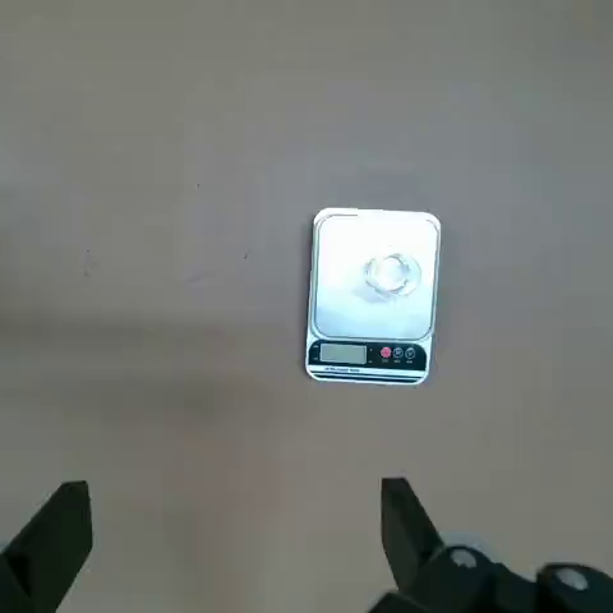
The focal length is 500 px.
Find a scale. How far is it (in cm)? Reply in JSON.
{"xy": [374, 258], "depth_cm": 56.5}
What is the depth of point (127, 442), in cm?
62.2
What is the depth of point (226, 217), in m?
0.592
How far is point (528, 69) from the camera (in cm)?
56.8
